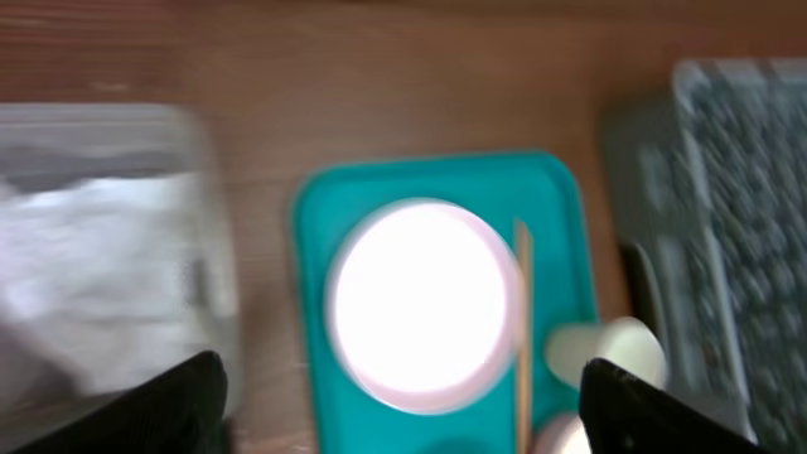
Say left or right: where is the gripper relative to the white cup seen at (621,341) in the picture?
left
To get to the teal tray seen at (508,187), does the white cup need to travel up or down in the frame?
up
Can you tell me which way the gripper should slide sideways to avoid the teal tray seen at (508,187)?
left
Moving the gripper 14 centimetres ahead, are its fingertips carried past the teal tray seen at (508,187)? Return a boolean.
false
